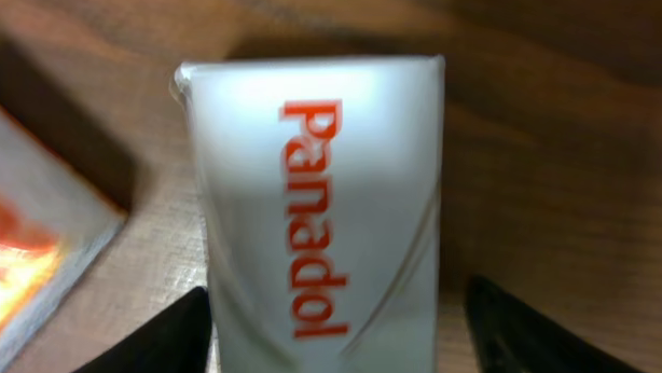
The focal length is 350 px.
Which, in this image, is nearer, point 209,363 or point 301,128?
point 301,128

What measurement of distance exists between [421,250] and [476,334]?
40 mm

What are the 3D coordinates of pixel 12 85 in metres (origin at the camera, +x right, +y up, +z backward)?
(-0.081, 0.026, -0.088)

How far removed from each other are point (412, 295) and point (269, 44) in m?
0.067

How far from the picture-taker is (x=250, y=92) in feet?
0.215

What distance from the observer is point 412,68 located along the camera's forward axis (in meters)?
0.068

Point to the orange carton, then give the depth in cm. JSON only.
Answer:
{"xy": [39, 251], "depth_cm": 7.0}

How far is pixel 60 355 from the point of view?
0.103 meters

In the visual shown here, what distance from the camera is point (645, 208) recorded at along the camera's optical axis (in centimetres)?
9.1

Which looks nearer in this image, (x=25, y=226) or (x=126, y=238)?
(x=25, y=226)

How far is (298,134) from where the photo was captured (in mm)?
67

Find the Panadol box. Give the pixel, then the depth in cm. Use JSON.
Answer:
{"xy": [313, 208], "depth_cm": 6.9}

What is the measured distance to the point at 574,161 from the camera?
90 mm

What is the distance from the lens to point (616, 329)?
9.7 cm

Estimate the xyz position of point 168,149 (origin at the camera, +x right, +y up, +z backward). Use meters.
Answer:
(-0.042, 0.010, -0.091)

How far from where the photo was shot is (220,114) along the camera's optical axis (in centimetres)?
6.6

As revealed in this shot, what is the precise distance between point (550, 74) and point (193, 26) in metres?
0.089

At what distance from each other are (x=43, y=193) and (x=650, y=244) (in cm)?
15.1
